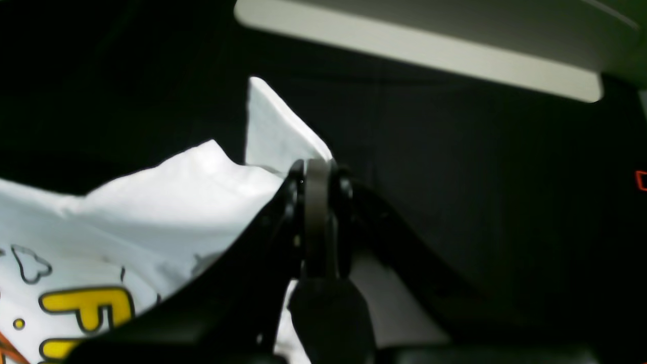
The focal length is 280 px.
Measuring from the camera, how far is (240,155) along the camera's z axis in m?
0.322

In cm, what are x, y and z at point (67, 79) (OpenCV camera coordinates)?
(-30.3, -12.1, 32.9)

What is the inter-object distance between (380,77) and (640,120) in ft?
1.393

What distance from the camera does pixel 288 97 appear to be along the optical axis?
356mm

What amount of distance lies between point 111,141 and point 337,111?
0.262 metres

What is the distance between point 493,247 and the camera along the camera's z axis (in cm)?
32.2

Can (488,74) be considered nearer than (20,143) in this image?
No

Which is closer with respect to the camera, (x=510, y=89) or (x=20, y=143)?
(x=20, y=143)

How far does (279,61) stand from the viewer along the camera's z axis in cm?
37.4

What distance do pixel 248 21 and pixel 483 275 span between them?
44.0 cm

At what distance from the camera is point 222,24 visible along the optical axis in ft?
1.259

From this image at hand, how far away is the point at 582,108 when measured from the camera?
0.418 metres

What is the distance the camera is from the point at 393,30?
0.418 meters

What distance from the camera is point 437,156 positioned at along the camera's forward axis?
13.91 inches

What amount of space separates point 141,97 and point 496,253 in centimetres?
45.5

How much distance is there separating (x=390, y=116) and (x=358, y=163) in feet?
0.273

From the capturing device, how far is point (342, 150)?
33.7 cm

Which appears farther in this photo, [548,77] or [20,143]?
[548,77]

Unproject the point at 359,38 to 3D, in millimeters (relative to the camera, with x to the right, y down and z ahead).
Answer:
(53, -209, 405)

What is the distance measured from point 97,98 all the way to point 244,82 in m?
0.170

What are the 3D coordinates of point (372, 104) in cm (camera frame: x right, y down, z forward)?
(6.4, -10.2, 36.8)
